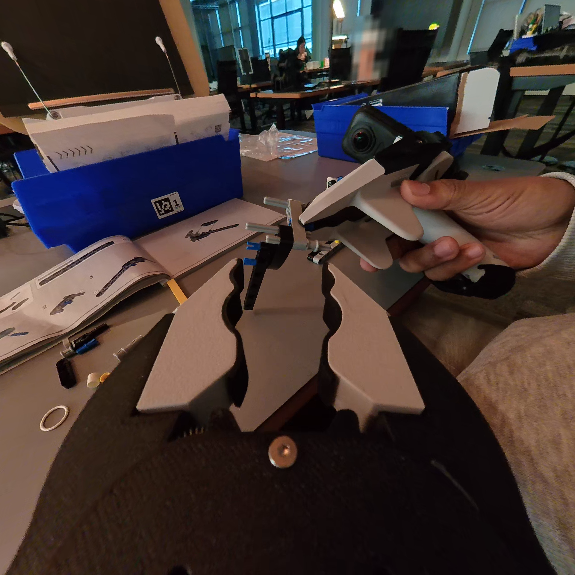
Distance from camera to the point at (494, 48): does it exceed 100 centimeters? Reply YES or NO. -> YES
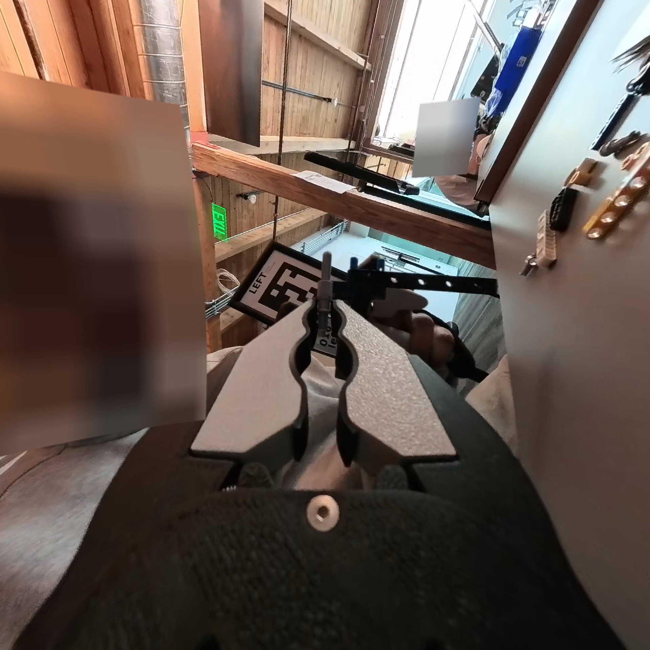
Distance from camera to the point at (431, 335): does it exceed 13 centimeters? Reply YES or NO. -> YES
